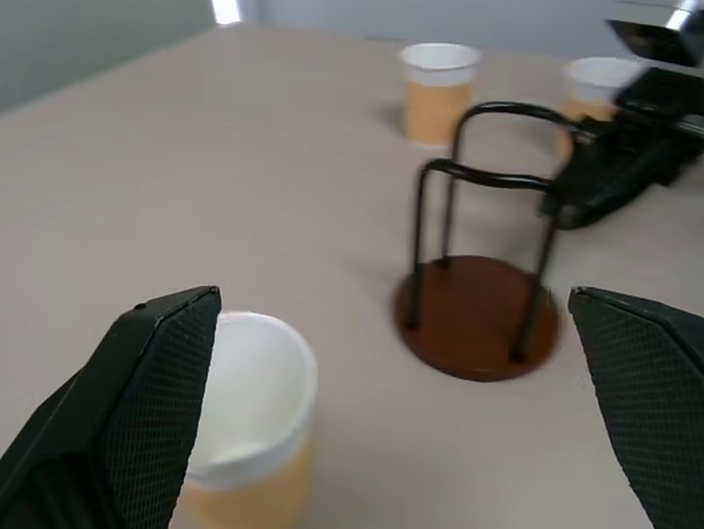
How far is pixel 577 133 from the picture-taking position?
1.075ft

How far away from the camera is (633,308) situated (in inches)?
3.37

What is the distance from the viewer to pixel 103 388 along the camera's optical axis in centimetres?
6.4

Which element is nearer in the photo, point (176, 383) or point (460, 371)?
point (176, 383)

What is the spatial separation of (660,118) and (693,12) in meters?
0.06

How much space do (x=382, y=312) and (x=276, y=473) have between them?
15.8 cm

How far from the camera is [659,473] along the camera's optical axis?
0.255 feet

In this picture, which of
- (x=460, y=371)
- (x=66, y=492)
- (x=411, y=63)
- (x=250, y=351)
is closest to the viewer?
(x=66, y=492)

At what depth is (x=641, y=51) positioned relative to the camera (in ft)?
0.94

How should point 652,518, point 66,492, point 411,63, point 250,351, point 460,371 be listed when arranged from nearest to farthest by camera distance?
point 66,492 → point 652,518 → point 250,351 → point 460,371 → point 411,63

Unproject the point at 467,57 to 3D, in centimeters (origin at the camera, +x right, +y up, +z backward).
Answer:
(10.8, 19.5, -49.8)

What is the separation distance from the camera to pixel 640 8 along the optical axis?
10.25 inches

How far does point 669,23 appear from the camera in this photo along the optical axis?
25.1 cm

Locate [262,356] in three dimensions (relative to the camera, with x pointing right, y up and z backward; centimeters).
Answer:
(-3.5, -3.6, -20.8)

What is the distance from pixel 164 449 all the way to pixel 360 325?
0.26m

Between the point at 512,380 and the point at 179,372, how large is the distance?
0.799 feet

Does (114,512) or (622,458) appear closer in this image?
(114,512)

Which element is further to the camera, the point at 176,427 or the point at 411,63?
the point at 411,63

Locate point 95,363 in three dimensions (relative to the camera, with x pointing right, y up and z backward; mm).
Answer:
(-33, -13, -68)

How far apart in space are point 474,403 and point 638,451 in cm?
20.3

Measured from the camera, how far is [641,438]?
3.22 inches

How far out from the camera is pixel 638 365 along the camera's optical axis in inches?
3.28
